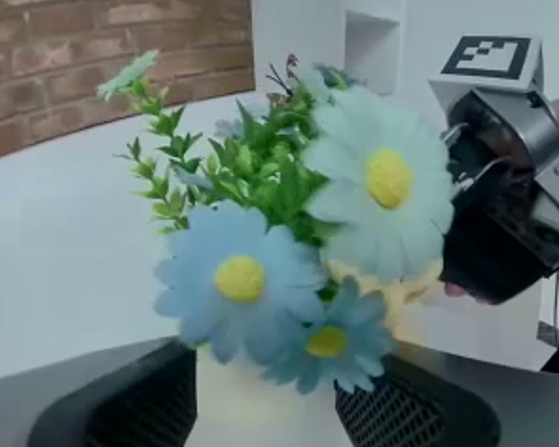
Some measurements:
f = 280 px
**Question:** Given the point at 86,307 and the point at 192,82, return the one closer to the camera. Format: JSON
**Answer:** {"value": "point at 86,307"}

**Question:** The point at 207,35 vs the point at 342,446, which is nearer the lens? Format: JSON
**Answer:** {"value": "point at 342,446"}

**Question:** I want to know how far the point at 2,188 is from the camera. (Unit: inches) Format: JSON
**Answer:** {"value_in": 13.0}

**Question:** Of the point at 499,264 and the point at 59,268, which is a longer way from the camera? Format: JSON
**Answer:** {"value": "point at 59,268"}

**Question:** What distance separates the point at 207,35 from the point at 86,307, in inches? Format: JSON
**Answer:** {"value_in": 23.8}

